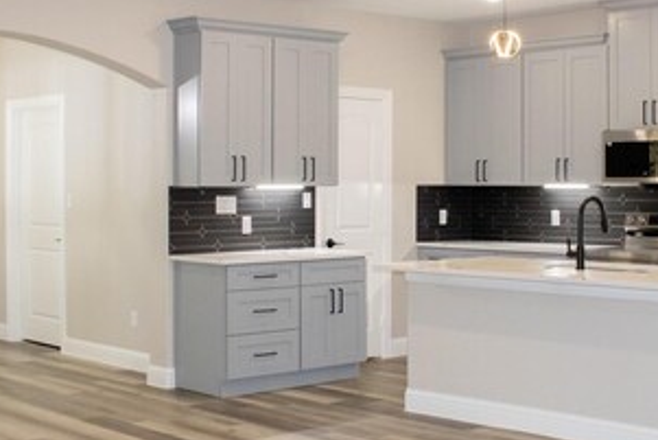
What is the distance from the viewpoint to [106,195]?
30.4 ft

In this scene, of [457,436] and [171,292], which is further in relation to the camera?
[171,292]

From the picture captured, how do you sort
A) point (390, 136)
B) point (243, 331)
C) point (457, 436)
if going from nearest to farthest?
point (457, 436) < point (243, 331) < point (390, 136)

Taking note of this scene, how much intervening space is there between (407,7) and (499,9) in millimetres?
718

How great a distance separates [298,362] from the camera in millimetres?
8274

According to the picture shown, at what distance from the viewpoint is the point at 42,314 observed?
35.0 ft

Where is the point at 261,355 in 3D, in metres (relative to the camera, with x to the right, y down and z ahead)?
(-0.45, 0.91, 8.06)

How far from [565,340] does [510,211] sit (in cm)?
370

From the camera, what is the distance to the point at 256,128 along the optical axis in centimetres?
843

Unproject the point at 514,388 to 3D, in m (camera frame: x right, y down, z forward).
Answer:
(1.04, 0.95, 6.67)

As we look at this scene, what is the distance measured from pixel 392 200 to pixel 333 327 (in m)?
1.64

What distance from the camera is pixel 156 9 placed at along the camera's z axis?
27.3 ft

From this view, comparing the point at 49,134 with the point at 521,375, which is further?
the point at 49,134

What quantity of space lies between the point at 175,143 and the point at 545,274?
3119 millimetres

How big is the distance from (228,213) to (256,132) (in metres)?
0.68

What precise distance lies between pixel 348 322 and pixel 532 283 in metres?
2.37

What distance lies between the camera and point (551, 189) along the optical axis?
9.65m

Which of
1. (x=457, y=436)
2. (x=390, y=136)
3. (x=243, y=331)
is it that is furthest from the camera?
(x=390, y=136)

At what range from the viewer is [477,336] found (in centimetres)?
687

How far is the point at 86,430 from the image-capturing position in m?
6.98

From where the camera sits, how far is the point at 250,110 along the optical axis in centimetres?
838

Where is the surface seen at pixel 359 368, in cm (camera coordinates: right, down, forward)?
(23, 112, 904)

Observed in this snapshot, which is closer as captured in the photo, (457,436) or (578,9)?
(457,436)
